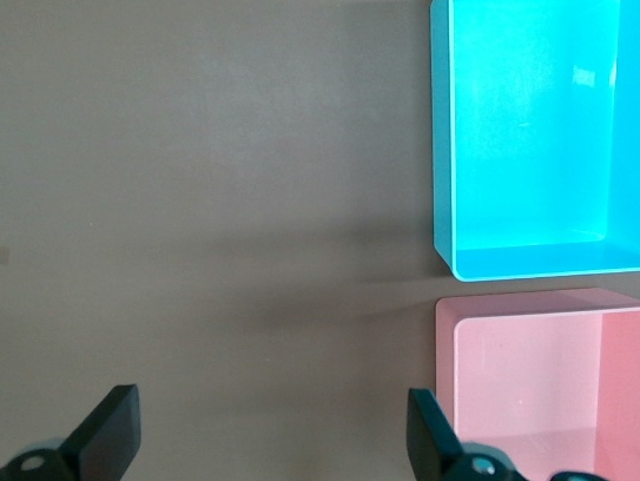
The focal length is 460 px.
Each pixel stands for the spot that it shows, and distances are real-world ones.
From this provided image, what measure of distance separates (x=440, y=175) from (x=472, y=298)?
0.167 meters

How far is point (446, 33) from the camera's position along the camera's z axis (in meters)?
0.450

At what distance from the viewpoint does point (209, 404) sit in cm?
60.3

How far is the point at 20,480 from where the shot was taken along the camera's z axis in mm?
99

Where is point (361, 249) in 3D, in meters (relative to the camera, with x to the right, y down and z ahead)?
(0.051, 0.011, 0.573)

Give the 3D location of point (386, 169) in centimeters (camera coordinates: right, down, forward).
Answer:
(8.0, -8.7, 55.6)

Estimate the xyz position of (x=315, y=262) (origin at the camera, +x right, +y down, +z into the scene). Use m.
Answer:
(-0.006, 0.027, 0.574)

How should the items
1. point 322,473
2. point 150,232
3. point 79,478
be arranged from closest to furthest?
1. point 79,478
2. point 150,232
3. point 322,473

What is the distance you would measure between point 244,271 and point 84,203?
21.3 cm

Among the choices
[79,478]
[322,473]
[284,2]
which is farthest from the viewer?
[322,473]

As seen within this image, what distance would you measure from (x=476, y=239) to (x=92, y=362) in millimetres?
519

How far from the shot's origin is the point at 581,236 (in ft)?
1.910

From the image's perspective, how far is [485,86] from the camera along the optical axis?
0.544 meters

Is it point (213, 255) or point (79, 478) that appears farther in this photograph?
point (213, 255)

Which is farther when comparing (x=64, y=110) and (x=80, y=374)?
(x=80, y=374)

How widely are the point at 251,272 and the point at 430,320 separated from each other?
23.8 cm

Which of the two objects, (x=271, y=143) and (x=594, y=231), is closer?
(x=271, y=143)

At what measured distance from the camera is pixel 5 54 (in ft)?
1.683

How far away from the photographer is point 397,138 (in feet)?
1.806

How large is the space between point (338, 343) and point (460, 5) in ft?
1.428

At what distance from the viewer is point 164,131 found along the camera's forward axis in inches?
21.14

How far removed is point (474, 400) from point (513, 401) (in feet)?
0.175

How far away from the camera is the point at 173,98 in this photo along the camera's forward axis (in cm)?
53.1
